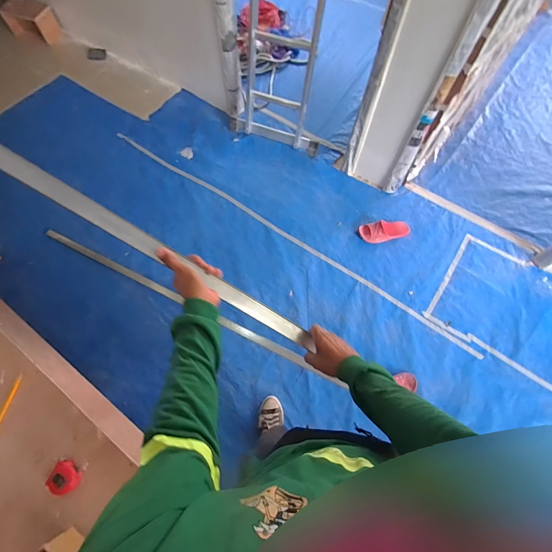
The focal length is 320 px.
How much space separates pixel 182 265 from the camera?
1.966 ft

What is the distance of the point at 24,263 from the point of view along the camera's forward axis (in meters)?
1.633

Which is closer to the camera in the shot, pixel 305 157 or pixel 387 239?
pixel 387 239

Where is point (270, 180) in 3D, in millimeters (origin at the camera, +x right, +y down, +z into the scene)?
(-37, -552, 1888)

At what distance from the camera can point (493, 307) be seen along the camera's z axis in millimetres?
1534

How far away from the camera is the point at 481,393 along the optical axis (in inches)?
55.60

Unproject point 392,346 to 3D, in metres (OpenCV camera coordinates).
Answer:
(0.530, 0.330, 1.471)

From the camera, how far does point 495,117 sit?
2.000m

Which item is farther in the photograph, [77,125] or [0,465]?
[77,125]

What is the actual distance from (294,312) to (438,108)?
1.055 metres

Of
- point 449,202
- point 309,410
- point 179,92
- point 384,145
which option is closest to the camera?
point 309,410

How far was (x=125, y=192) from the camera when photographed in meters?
1.896

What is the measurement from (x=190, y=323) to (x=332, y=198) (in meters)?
1.471

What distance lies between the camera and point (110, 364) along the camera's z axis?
1.480 metres

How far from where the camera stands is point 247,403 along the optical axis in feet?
4.504

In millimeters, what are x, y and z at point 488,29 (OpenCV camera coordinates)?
(692, -805, 1117)

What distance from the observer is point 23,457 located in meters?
0.737

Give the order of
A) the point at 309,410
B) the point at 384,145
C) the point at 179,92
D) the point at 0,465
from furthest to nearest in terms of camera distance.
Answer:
the point at 179,92
the point at 384,145
the point at 309,410
the point at 0,465

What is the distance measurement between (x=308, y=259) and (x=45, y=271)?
1399 millimetres

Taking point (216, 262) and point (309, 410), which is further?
point (216, 262)

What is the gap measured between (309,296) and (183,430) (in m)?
1.209

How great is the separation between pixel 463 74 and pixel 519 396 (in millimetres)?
1318

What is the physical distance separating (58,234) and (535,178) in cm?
261.1
